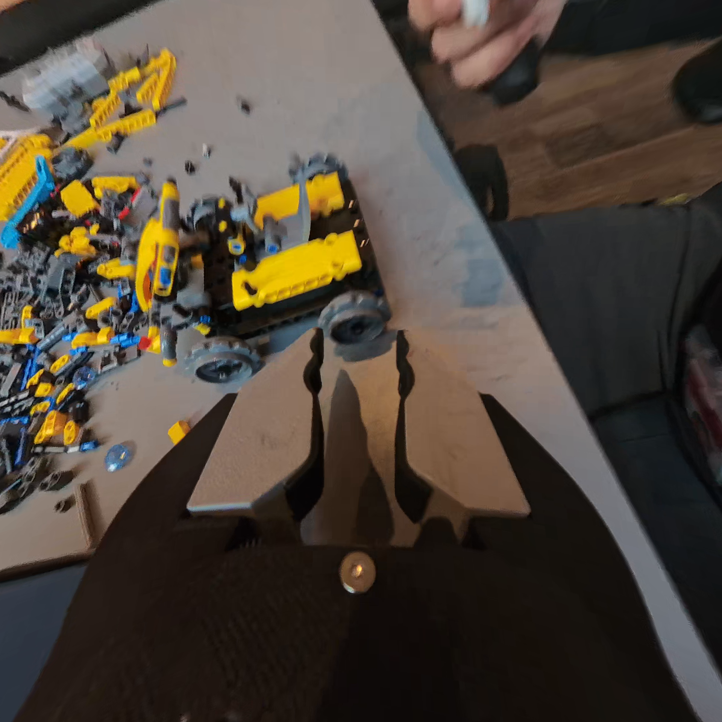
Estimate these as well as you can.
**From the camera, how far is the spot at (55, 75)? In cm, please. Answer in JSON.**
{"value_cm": 34.1}

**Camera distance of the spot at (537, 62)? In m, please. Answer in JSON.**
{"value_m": 0.198}

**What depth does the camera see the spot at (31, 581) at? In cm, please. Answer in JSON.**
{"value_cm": 13.6}

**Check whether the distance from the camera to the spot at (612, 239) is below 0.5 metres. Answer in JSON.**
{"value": true}

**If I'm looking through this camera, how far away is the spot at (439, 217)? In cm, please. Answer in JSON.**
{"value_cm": 20.6}

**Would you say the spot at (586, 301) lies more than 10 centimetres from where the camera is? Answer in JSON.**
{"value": true}

